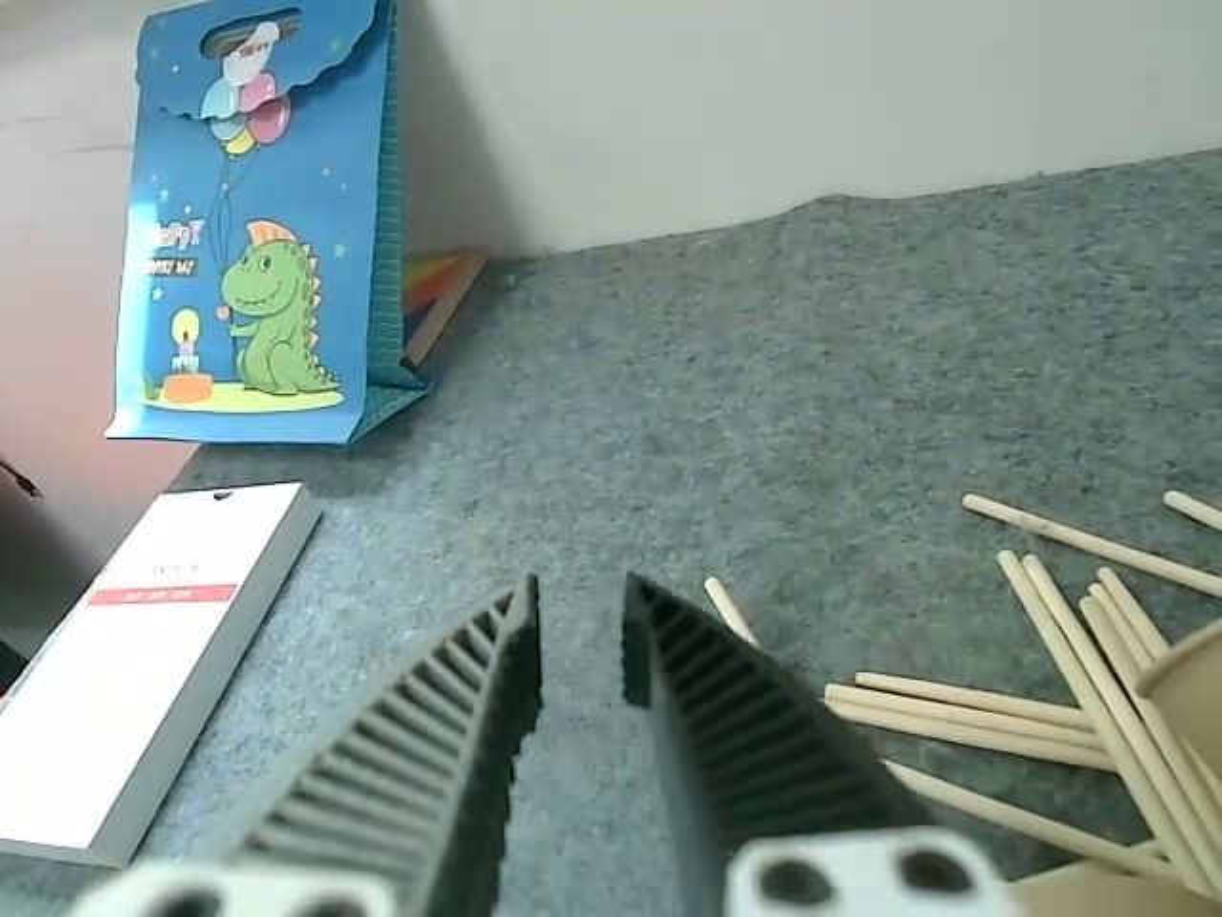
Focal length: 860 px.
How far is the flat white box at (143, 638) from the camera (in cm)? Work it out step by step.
Physical span ~ 18.7 cm
Opposite edges: (24, 855), (227, 489)
Apparent span = sqrt((227 - 24)**2 + (855 - 489)**2) = 419 px
Depth = focal length * physical span / apparent span = 860 * 18.7 / 419 = 38.4 cm
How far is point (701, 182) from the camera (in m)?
0.51
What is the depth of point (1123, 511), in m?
0.30
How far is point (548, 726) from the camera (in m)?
0.32
